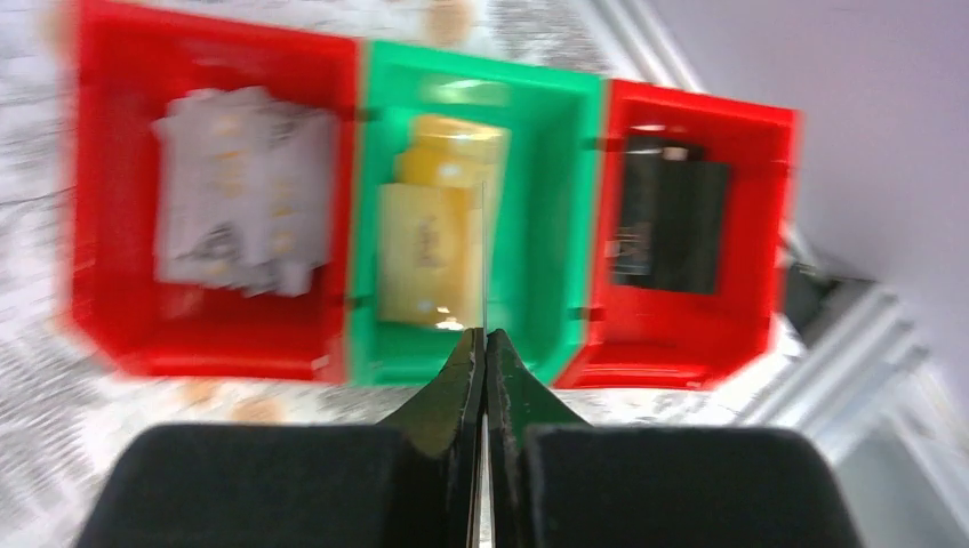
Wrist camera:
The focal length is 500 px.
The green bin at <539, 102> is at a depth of eleven inches.
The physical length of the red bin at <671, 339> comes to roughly seven inches.
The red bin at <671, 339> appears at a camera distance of fourteen inches.
